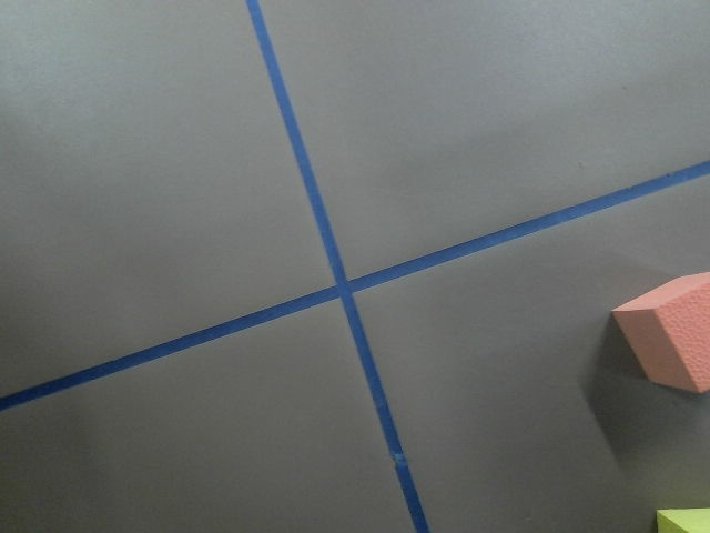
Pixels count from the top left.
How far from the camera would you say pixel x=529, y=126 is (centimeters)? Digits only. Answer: 40.9
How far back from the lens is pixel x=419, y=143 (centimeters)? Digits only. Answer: 41.3
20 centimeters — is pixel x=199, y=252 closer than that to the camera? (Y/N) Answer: N
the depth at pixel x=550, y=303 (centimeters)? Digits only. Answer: 39.5
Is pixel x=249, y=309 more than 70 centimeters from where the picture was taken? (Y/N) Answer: N
